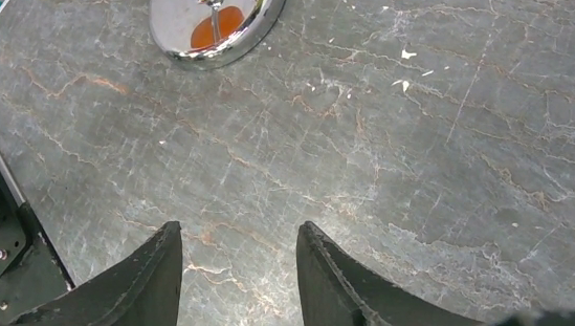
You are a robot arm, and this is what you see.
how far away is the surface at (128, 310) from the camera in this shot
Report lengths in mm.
~75 millimetres
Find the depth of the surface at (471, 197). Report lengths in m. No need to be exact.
~0.31 metres
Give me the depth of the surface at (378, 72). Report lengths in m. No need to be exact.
~0.36 metres
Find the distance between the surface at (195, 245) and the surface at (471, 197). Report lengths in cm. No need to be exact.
~22 centimetres
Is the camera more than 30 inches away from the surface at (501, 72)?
no
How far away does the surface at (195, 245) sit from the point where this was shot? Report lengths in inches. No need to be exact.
~15 inches
